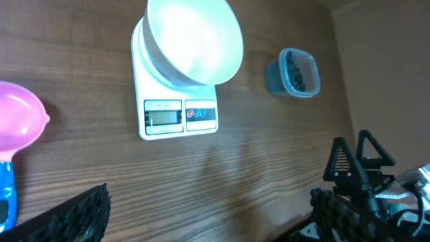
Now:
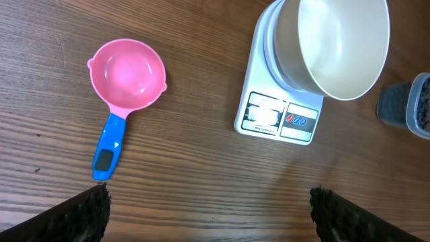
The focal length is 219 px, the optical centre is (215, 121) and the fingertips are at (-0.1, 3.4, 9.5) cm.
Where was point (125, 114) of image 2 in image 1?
[9, 157]
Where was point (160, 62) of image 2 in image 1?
[34, 97]
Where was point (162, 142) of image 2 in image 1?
[69, 173]
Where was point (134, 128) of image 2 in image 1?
[31, 168]
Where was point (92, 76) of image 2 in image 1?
out of view
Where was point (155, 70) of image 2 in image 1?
[34, 106]
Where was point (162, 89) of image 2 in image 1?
[45, 122]
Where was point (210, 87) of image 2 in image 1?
[104, 107]
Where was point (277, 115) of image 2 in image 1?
[177, 114]
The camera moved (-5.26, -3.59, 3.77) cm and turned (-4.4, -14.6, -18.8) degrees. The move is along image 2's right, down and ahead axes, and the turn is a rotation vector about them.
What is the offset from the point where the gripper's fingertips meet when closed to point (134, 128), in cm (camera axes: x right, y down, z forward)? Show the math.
Same point in image 1: (31, 168)
Lens distortion: small
Corrected for the turn = (31, 168) rotated by (4.4, 14.6, 18.8) degrees = (109, 101)
Shift in y = 101 - 128 = -27 px
Pixels from centre = 101 - 121 = -20 px
Depth = (focal length × move down - pixels from centre × move ahead) / shift = (219 × (-3.59) - (-20) × 3.77) / (-27) = (-786.21 - (-75.4)) / (-27) = -710.81 / (-27) = 26.3 cm
Right of the camera = (x - centre x) × depth / focal length = (134 - 215) × 26.3 / 219 = -9.7 cm
Down from the camera = (y - centre y) × depth / focal length = (128 - 121) × 26.3 / 219 = 0.8 cm
From the fingertips = (right, down, depth) - fingertips = (-9.7, 0.8, 26.3) - (-0.1, 3.4, 9.5) = (-9.6, -2.6, 16.8) cm
Would closing now pinch that exact spot? no
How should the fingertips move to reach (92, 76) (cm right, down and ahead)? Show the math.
Same point in image 1: out of view, so can't triangulate
Depth ≈ 21.1 cm
Right of the camera ≈ -12.0 cm
Down from the camera ≈ -4.4 cm
From the fingertips = (right, down, depth) - fingertips = (-12.0, -4.4, 21.1) - (-0.1, 3.4, 9.5) = (-11.9, -7.8, 11.6) cm
Would closing now pinch that exact spot? no
